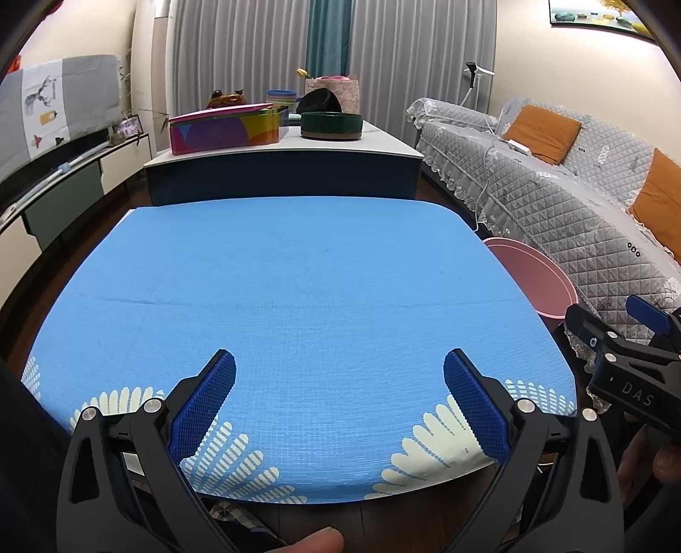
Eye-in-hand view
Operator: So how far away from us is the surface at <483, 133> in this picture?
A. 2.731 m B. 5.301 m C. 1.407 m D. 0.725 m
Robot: C. 1.407 m
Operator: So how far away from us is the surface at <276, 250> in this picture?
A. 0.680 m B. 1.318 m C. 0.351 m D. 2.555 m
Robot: C. 0.351 m
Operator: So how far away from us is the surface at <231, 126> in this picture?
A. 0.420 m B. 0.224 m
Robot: A. 0.420 m
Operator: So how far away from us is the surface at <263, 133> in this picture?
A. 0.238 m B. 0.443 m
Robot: B. 0.443 m
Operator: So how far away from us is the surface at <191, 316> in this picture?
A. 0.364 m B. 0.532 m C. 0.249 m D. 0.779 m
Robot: C. 0.249 m
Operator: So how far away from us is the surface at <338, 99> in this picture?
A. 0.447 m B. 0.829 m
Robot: B. 0.829 m
